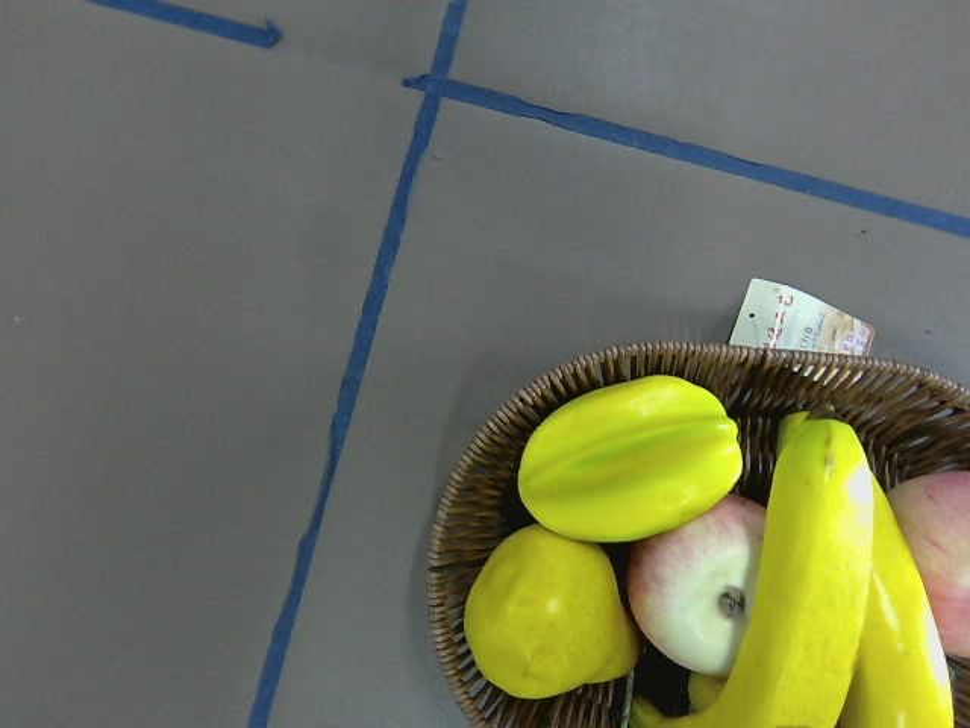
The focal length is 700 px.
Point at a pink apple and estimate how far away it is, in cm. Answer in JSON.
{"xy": [691, 575], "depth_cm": 29.9}
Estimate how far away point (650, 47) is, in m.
0.375
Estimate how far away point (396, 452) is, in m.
0.375
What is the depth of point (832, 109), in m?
0.376
